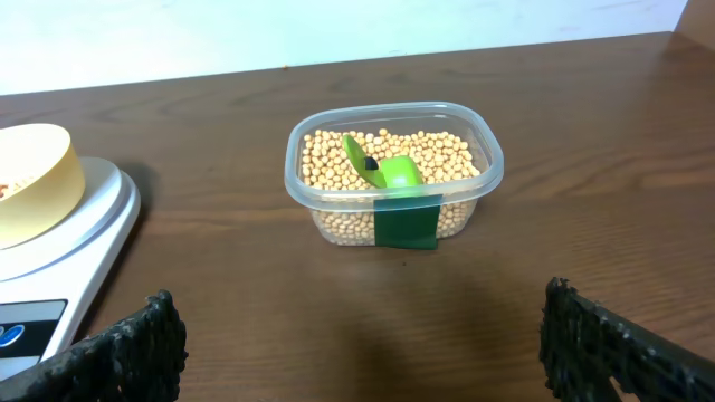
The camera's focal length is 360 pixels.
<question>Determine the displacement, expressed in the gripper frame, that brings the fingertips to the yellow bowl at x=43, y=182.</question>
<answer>8.9 inches to the left, then 1.0 inches down, then 6.6 inches forward</answer>
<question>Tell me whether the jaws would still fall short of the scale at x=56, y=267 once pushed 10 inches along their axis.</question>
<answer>no</answer>
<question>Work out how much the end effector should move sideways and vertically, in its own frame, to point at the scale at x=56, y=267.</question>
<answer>9.0 inches to the left, then 3.6 inches down</answer>
